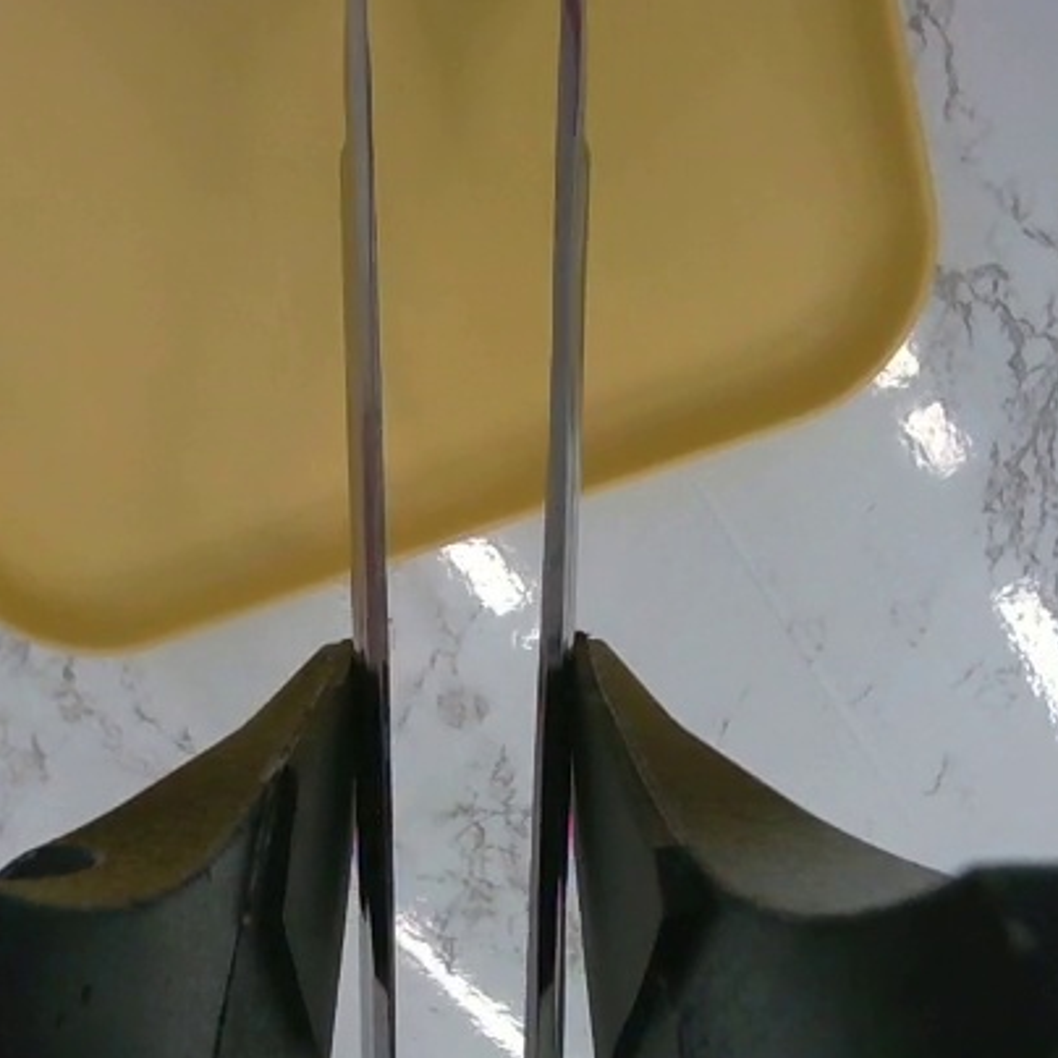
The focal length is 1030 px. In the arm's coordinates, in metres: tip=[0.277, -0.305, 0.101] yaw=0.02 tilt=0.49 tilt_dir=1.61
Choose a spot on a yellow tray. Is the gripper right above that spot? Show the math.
Yellow tray: at (14, 153)
Going straight down, the gripper lands at: (469, 472)
Error right in the picture ~ -0.089 m
Error up in the picture ~ 0.068 m
Picture right, in the arm's axes = (cos(yaw), sin(yaw)) = (cos(0.02), sin(0.02)) = (1.000, 0.020)
Picture up, in the arm's axes = (-sin(yaw), cos(yaw)) = (-0.020, 1.000)
Move = error right * picture right + error up * picture up = -0.089 * (1.000, 0.020) + 0.068 * (-0.020, 1.000) = (-0.090, 0.066) m
Goal = tip + move = (0.277, -0.305) + (-0.090, 0.066) = (0.187, -0.239) m
Distance to move = sqrt((-0.090)**2 + 0.066**2) = 0.112 m
Lined up (within 0.02 m)? 0.112 >= 0.02, so no
